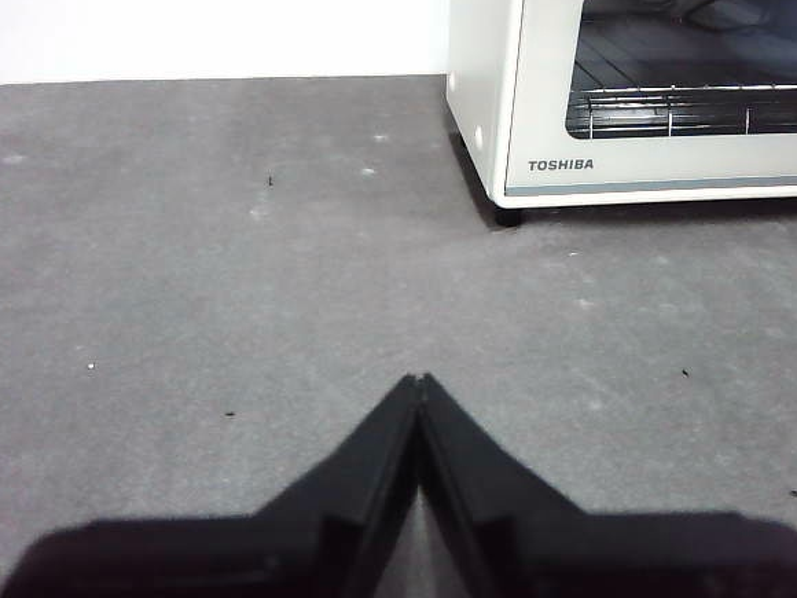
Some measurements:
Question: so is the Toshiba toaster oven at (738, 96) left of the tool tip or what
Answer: No

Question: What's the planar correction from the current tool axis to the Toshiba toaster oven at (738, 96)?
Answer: Right by 196 mm / up by 35 mm

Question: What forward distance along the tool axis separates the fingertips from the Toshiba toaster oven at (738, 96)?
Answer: 293 mm

